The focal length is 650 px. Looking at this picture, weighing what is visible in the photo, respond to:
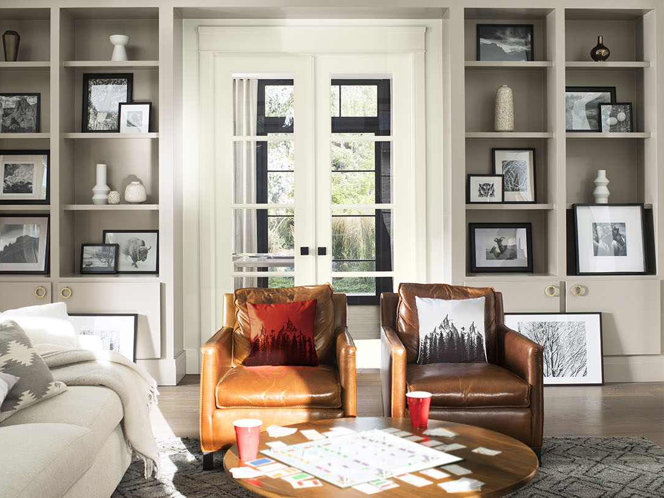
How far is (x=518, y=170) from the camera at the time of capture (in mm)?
4831

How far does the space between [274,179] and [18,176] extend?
184 cm

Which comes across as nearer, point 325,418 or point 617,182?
point 325,418

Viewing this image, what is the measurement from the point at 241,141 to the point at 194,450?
2464mm

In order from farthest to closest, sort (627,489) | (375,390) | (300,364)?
(375,390) > (300,364) > (627,489)

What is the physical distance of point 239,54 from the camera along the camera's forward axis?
16.0ft

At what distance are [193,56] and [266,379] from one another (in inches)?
112

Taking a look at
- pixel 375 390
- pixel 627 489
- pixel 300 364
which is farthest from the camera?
pixel 375 390

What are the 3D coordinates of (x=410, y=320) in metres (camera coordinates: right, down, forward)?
(0.42, 0.38, 3.50)

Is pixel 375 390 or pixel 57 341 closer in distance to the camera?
pixel 57 341

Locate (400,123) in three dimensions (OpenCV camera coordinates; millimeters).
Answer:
(514, -943, 4911)

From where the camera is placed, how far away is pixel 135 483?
281 cm

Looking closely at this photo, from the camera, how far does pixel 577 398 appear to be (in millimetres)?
4177

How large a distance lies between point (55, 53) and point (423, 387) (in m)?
3.40

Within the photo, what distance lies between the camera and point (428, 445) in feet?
7.24

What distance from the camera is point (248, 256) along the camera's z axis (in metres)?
4.93

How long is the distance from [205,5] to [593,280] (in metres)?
3.31

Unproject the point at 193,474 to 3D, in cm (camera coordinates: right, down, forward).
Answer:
(-62, 100, 291)

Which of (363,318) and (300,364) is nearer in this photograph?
(300,364)

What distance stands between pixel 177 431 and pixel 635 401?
281 centimetres

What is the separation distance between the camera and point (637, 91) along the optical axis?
15.9 feet

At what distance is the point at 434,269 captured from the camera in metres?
4.91

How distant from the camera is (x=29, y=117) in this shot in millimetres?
4745
